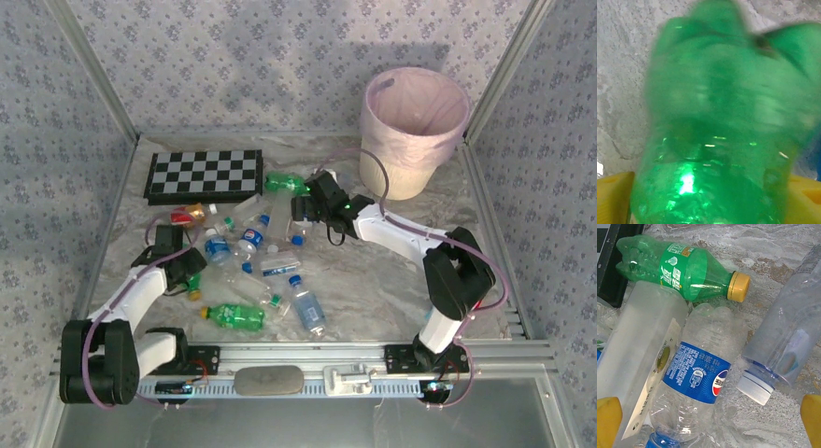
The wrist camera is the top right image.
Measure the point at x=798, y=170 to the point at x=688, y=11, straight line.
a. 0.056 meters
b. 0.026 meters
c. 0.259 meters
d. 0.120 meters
d
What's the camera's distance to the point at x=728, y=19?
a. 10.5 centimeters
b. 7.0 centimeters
a
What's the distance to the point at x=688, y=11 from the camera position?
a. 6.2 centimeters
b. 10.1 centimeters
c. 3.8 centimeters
b
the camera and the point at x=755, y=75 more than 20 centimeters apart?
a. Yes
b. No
b
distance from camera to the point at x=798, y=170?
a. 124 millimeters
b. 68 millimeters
a
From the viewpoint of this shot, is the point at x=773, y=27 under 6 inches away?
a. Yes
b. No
a
